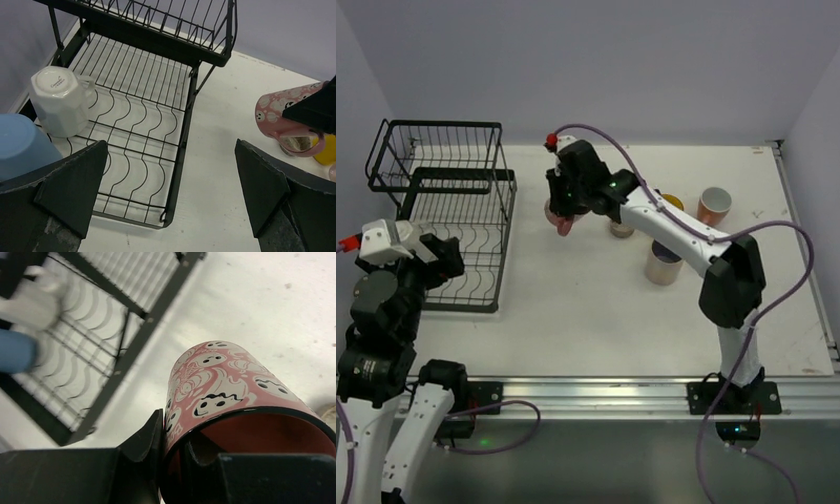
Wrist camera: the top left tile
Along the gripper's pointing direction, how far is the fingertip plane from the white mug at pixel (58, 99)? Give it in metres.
I'd say 0.148 metres.
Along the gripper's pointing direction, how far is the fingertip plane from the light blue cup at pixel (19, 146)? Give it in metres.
I'd say 0.058 metres.
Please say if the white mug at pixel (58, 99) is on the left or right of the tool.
Pretty sure it's left.
